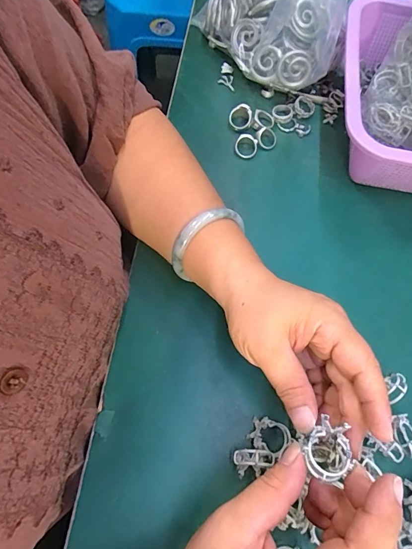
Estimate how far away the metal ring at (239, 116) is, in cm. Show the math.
Edges: (240, 103), (240, 131)
Real size ~ 3.0 cm
Size in the image = 131 - 103 = 28 px
Focal length ~ 360 px
Depth = focal length * real size / size in the image = 360 * 3.0 / 28 = 38.6 cm
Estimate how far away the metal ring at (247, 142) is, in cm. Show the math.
Edges: (246, 133), (246, 159)
Real size ~ 2.8 cm
Size in the image = 159 - 133 = 26 px
Depth = focal length * real size / size in the image = 360 * 2.8 / 26 = 38.8 cm
